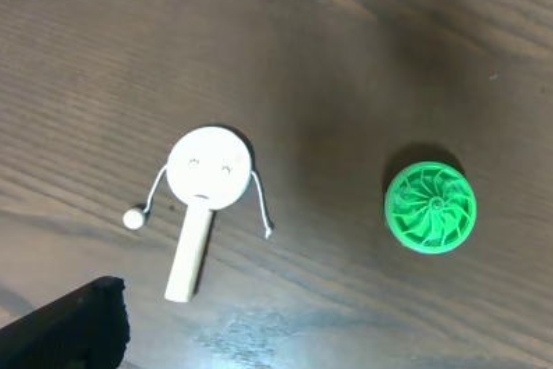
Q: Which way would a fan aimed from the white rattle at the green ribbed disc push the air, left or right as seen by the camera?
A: right
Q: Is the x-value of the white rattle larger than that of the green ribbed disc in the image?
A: no
